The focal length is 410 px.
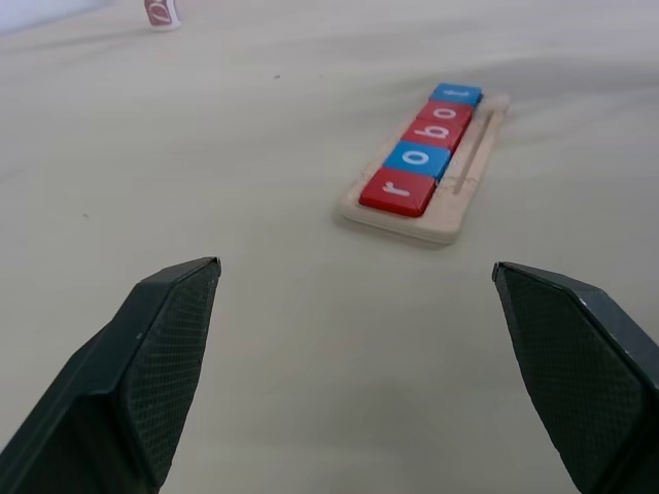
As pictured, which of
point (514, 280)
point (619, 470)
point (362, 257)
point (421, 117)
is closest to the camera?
point (619, 470)

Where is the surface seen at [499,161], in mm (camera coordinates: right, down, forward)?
(102, -54, 245)

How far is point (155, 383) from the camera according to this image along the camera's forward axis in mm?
65

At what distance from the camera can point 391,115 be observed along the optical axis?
29.0 cm

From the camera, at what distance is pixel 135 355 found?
6.0 centimetres

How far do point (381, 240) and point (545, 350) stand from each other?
12.6cm

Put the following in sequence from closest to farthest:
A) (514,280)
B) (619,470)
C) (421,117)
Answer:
(619,470), (514,280), (421,117)

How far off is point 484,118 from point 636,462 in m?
0.242

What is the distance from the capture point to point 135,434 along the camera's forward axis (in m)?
0.060

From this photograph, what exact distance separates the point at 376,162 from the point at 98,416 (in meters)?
0.199

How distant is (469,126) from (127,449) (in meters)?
0.252

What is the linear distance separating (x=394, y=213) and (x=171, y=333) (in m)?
0.142

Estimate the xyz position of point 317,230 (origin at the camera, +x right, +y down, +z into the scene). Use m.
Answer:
(-0.007, -0.010, 0.209)

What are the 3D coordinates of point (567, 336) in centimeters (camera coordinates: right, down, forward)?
(4.2, 1.5, 7.2)

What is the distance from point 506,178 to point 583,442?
0.618ft

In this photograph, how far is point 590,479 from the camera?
0.065 meters

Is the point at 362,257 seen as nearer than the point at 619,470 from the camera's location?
No

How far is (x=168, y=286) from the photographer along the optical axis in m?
0.073

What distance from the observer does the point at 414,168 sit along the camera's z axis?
21.4cm

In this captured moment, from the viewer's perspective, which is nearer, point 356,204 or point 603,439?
point 603,439

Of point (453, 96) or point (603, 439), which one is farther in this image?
point (453, 96)

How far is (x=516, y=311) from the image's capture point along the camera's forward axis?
0.306ft

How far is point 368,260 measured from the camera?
19.3 cm
